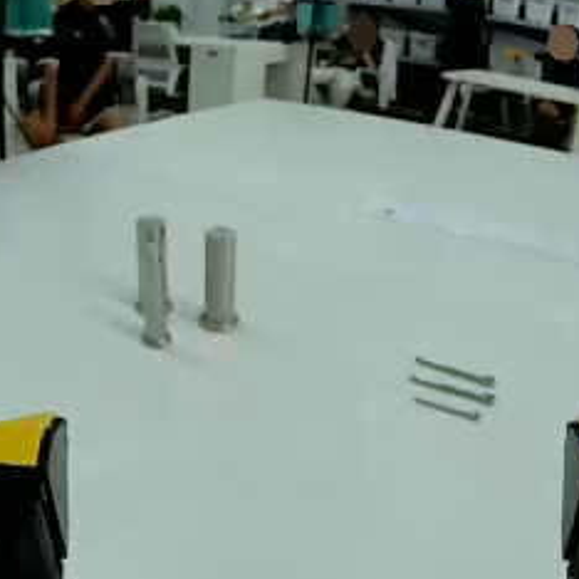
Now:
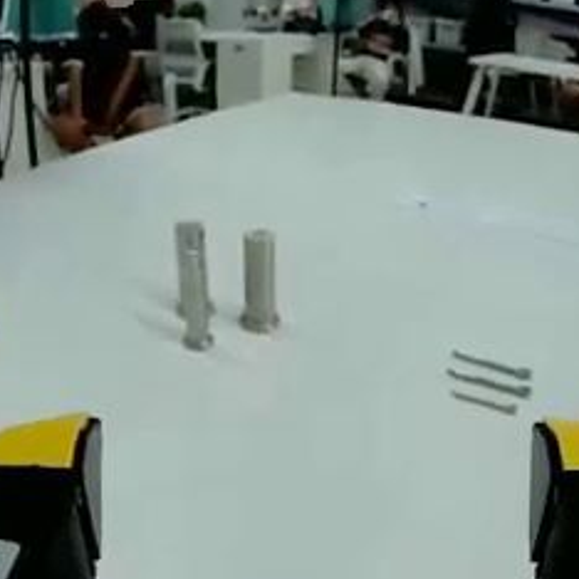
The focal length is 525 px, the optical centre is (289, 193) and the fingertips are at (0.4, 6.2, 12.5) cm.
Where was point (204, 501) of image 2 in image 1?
[164, 501]
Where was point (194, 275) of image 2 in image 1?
[153, 272]
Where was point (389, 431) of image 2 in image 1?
[351, 435]
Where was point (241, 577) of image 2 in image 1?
out of view
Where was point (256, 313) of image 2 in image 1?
[215, 312]
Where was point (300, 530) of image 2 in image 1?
[261, 532]
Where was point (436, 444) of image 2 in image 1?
[399, 448]
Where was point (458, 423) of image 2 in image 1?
[424, 428]
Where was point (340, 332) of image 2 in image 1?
[301, 335]
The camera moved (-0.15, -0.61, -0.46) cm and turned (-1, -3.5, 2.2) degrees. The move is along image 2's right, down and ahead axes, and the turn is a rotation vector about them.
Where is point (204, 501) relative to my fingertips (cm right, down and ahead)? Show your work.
Same point in image 1: (164, 501)
Lens distortion: too large to triangulate
Estimated depth ~ 20.1 cm
Right of the camera ~ -3.8 cm
Down from the camera ~ 13.6 cm
From the fingertips = (right, down, depth) - fingertips = (-3.8, 13.6, 20.1) - (0.4, 6.2, 12.5) = (-4.2, 7.4, 7.6) cm
Would the fingertips close on that exact spot? no
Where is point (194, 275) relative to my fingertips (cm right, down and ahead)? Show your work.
Same point in image 1: (153, 272)
Lens distortion: small
Without the rotation = (153, 272) rotated by (1, 3.5, -2.2) degrees = (190, 266)
Disparity in y = 266 - 275 = -9 px, too small to triangulate
Estimated depth ~ 33.3 cm
Right of the camera ~ -6.2 cm
Down from the camera ~ 5.3 cm
From the fingertips = (right, down, depth) - fingertips = (-6.2, 5.3, 33.3) - (0.4, 6.2, 12.5) = (-6.6, -0.9, 20.8) cm
Would the fingertips close on that exact spot? no
